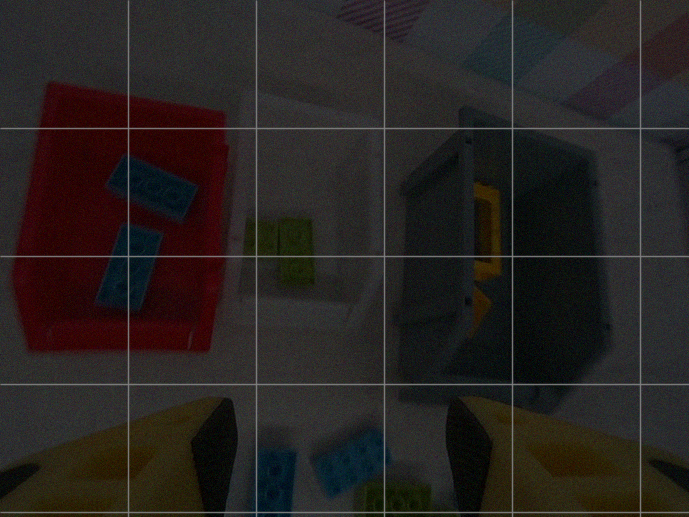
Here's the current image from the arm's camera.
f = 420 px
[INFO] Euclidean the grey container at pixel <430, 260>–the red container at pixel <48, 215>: 0.293 m.
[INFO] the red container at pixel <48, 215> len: 0.182 m.
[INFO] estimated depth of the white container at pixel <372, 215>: 0.348 m.
